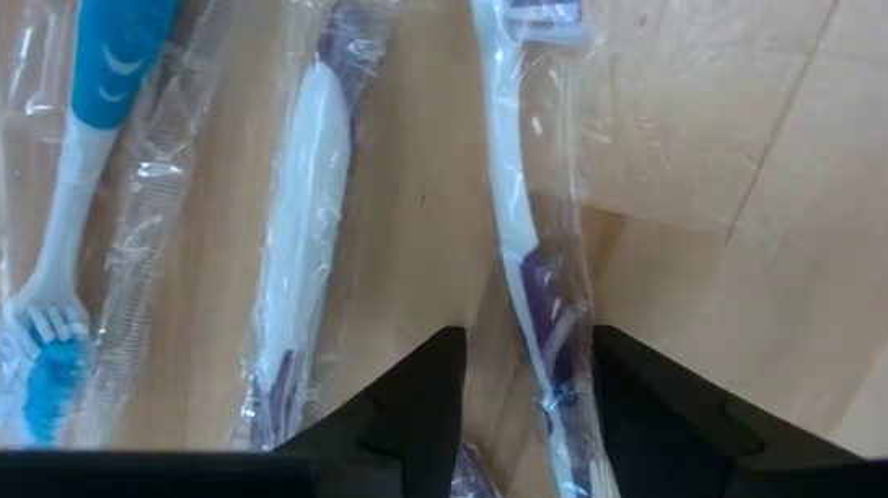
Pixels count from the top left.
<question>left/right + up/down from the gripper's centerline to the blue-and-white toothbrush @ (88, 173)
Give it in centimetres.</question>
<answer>left 7.5 centimeters, then up 3.8 centimeters</answer>
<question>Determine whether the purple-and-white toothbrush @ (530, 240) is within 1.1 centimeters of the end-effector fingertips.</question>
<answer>no</answer>
